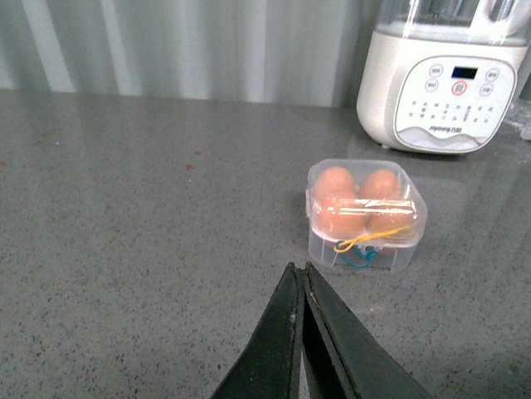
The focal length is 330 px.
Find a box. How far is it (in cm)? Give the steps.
Pixel: (366, 208)
Endpoints: (306, 213), (426, 217)
Apparent span = sqrt((426 - 306)^2 + (217 - 213)^2) = 120 px
Physical span: about 10.2 cm
Distance = focal length * physical span / apparent span = 330 * 10.2 / 120 = 28.0 cm
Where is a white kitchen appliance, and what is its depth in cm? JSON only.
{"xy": [445, 58], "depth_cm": 42.3}
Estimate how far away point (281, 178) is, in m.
0.441
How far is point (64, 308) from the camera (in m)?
0.244
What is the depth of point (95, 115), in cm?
63.8
